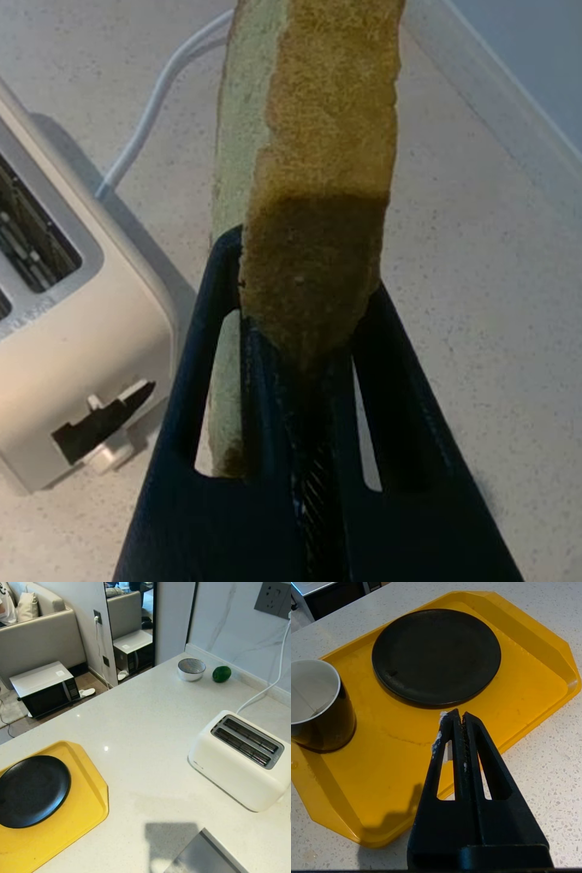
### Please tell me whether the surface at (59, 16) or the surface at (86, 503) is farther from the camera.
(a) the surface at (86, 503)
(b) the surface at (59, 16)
b

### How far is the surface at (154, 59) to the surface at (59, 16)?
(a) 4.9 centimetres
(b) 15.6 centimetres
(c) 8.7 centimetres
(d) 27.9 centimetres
c

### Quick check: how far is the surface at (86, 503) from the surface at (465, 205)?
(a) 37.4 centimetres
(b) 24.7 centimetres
a

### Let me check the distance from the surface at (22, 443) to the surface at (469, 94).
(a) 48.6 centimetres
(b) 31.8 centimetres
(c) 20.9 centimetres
a

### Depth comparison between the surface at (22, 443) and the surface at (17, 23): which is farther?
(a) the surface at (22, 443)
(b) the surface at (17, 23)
b

